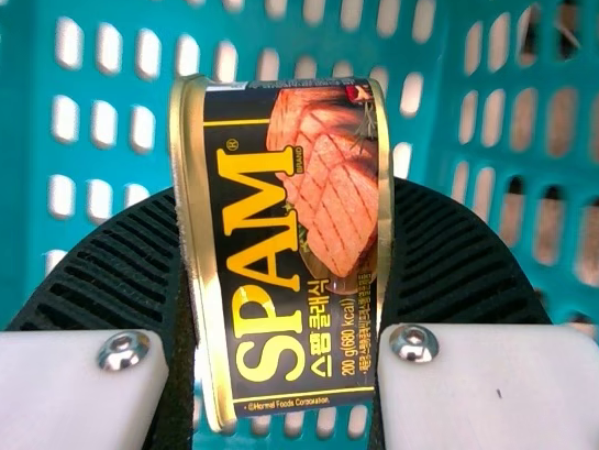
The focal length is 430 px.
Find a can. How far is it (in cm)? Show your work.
Position in the image: (296, 297)
Endpoints: (272, 82), (309, 408)
Apparent size = √((309 − 272)² + (408 − 82)²) = 328 px
Actual size ≈ 8.1 cm
Depth = focal length × actual size / apparent size = 430 × 8.1 / 328 = 10.6 cm
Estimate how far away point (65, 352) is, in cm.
6.6
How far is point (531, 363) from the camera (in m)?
0.065
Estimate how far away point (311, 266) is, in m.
0.100
